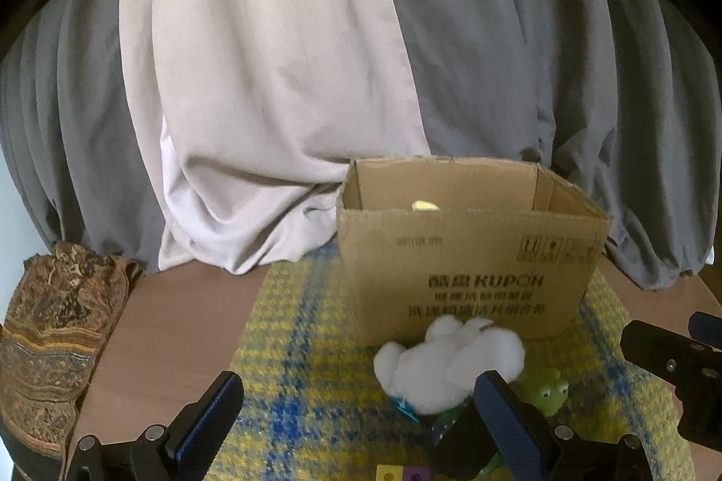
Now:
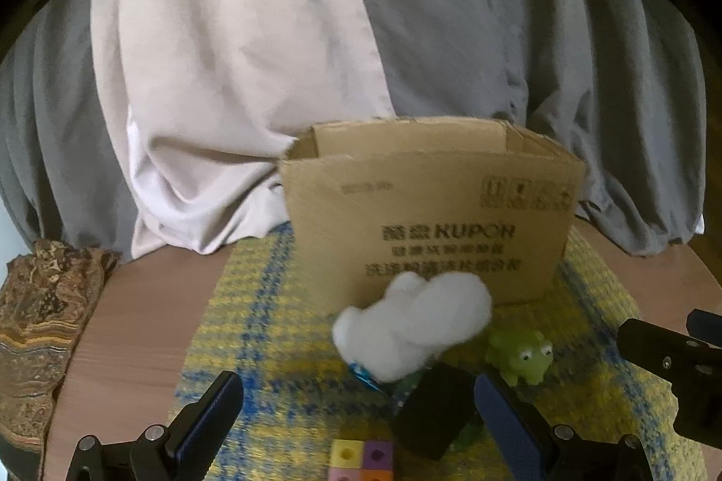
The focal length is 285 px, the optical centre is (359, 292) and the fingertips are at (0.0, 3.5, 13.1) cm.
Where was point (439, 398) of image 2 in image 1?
[474, 431]
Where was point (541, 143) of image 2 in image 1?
[570, 191]
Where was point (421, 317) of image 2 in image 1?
[459, 360]
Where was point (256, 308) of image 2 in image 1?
[295, 336]
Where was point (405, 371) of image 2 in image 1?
[444, 406]
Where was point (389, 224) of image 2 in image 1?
[435, 274]
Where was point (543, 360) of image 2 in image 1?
[559, 397]
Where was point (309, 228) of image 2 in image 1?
[362, 273]
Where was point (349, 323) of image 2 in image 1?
[391, 359]
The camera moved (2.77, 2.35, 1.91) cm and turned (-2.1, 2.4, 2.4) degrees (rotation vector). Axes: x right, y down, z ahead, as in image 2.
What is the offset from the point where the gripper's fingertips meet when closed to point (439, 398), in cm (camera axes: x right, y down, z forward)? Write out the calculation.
Same point in image 1: (474, 431)
Lens distortion: too large to triangulate
Depth ≈ 14.6 cm
Right of the camera ≈ 4.5 cm
Down from the camera ≈ 5.9 cm
From the fingertips = (right, down, depth) - fingertips = (4.5, 5.9, 14.6) - (0.0, 3.5, 13.1) = (4.5, 2.4, 1.5) cm
If I closed now, would that point be between the fingertips? no
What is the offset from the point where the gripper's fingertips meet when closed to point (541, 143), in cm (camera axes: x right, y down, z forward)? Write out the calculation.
Same point in image 1: (570, 191)
Lens distortion: too large to triangulate
Depth ≈ 20.6 cm
Right of the camera ≈ 17.6 cm
Down from the camera ≈ -14.4 cm
From the fingertips = (right, down, depth) - fingertips = (17.6, -14.4, 20.6) - (0.0, 3.5, 13.1) = (17.6, -17.9, 7.5) cm
If I closed now, would that point be between the fingertips? no
